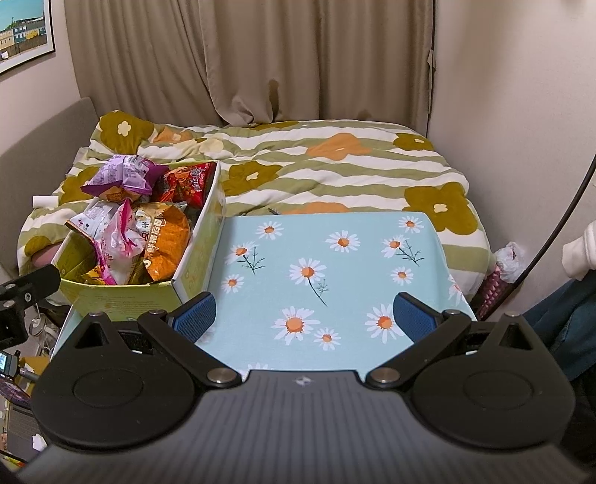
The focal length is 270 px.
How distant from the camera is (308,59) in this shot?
4.161 ft

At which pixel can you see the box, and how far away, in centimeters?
(123, 296), 29.5 centimeters

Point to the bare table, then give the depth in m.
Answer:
[335,268], 0.458 m

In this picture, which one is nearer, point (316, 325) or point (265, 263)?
point (316, 325)

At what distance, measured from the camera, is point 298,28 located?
115.0 cm

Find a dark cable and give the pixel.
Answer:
(562, 222)

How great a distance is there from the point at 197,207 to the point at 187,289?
0.541 ft

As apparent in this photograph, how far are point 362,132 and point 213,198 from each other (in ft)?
3.243

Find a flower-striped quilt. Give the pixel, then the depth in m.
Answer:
[317, 164], 1.043 m

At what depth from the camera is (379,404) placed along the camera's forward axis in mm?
47

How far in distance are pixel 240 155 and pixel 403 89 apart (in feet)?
3.240

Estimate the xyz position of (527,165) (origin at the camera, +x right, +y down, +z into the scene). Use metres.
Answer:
(0.771, -0.217, 0.697)

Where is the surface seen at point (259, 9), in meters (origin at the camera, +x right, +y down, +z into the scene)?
(-0.208, -1.087, 1.047)

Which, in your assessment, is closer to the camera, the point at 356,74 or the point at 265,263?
the point at 265,263

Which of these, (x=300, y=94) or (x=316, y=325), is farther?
(x=300, y=94)

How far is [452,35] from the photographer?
37.58 inches

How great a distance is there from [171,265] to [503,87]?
116.3 centimetres

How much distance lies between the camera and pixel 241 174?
1.046m

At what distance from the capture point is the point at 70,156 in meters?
1.076

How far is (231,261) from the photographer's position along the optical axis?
47.6 centimetres

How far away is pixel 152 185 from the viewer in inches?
17.06
